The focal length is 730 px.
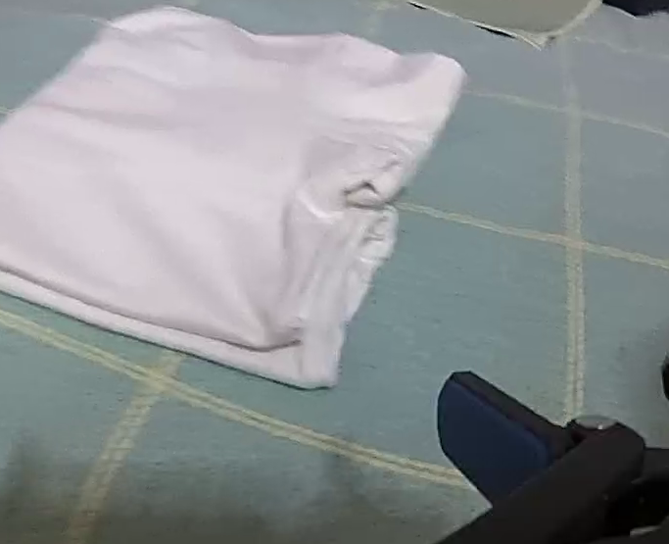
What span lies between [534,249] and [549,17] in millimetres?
349

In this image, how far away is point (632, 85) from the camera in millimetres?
514

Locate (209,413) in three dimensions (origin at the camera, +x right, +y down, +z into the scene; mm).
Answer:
(-46, 53, 269)

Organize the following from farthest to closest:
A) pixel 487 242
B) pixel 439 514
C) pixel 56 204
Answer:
pixel 487 242 > pixel 56 204 > pixel 439 514

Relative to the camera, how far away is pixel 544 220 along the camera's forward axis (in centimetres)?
37.1

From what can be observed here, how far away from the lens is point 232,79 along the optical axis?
1.327 feet

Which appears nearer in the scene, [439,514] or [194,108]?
[439,514]

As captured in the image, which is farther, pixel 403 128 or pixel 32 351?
pixel 403 128

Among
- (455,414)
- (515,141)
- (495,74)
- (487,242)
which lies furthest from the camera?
(495,74)

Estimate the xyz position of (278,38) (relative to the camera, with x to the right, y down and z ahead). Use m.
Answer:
(-0.034, -0.150, 0.456)

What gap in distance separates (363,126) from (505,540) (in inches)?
12.44

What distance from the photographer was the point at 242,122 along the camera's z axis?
14.53 inches

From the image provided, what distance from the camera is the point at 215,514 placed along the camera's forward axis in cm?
24.2

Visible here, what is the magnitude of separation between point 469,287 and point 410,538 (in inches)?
4.91

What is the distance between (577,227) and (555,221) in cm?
1.2

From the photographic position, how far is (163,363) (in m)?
0.28

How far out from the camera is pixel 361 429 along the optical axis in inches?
10.60

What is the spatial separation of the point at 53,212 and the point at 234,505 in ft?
0.52

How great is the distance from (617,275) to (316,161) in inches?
6.19

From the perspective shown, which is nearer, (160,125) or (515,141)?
(160,125)

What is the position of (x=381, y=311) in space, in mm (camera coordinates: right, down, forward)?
(20, 17, 312)

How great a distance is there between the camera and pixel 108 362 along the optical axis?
280 mm

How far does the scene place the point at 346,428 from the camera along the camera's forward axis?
26.9cm
